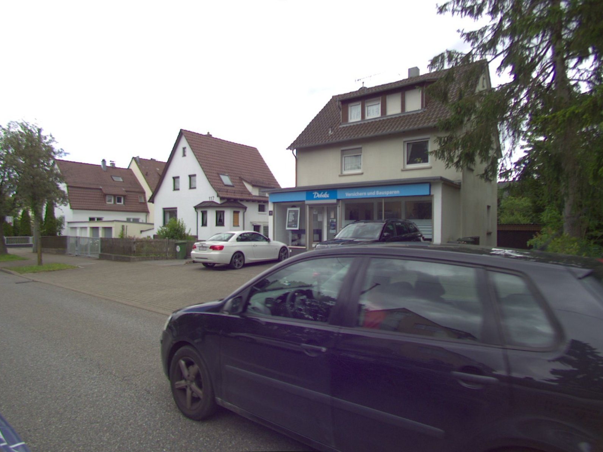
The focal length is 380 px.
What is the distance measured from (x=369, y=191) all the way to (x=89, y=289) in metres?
10.4

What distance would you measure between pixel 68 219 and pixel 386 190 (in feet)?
137

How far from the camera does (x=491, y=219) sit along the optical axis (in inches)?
826

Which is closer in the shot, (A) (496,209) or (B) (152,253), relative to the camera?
(B) (152,253)

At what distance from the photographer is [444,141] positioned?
13.8 meters

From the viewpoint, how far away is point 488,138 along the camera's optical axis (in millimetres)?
11542

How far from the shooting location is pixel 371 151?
59.1 ft

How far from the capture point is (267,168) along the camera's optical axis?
3742 cm

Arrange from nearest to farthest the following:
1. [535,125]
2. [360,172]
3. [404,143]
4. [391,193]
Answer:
[535,125], [391,193], [404,143], [360,172]

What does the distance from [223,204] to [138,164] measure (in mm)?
30032

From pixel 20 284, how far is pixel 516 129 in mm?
16138

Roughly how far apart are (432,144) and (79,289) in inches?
561

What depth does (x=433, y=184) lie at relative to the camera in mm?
13969

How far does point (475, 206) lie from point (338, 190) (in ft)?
21.4

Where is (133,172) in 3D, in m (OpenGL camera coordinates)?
(-24.02, 7.39, -52.62)

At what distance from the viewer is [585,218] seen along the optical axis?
1108 cm

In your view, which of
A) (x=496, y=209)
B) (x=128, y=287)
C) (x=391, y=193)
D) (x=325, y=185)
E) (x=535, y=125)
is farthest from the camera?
(x=496, y=209)

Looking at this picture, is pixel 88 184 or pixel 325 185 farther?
pixel 88 184

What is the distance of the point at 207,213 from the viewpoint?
94.0ft

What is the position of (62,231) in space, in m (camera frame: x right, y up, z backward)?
(-28.74, -0.63, -43.94)

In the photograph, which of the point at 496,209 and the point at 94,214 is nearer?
the point at 496,209

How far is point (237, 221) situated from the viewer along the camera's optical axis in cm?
2956

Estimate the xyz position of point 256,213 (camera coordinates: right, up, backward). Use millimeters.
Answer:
(-3841, 1014, -31988)
